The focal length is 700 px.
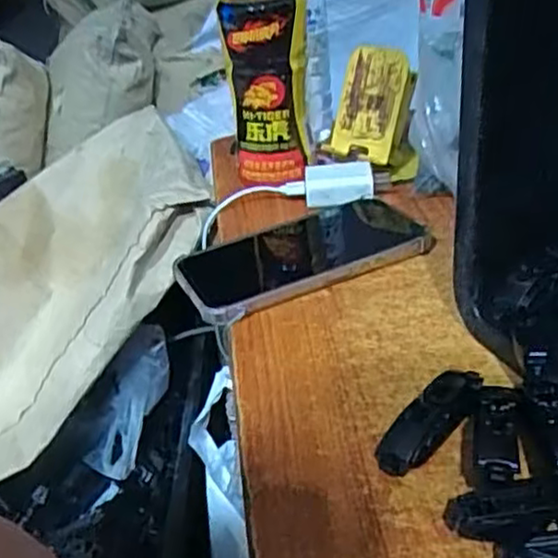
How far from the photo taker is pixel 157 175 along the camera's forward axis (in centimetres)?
76.7

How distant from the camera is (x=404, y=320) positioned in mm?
426

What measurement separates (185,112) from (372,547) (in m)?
0.82

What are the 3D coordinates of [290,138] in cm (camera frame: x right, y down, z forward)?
(1.0, -11.4, 57.2)

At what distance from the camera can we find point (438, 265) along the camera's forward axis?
0.47 m

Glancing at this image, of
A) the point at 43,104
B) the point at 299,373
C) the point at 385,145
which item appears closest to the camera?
the point at 299,373

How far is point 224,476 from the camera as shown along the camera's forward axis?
757 millimetres

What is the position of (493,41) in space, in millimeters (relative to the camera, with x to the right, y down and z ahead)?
(99, -109, 329)

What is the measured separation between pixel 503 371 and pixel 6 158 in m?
1.27

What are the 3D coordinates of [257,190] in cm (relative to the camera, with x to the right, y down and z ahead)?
(-1.8, -7.2, 57.6)

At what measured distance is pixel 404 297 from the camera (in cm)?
44.7

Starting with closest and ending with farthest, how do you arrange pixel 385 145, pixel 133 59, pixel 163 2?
pixel 385 145
pixel 133 59
pixel 163 2

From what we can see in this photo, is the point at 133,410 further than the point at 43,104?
No

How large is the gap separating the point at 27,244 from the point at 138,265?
180 mm

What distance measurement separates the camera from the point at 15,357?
2.789ft

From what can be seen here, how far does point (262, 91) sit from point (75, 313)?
1.296 ft

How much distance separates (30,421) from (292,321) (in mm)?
446

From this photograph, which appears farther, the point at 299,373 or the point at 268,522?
the point at 299,373

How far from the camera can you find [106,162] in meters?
0.85

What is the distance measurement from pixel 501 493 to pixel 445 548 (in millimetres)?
32

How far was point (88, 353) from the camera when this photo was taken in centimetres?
72.9

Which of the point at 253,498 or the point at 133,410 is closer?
the point at 253,498

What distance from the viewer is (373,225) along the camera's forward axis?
2.208ft
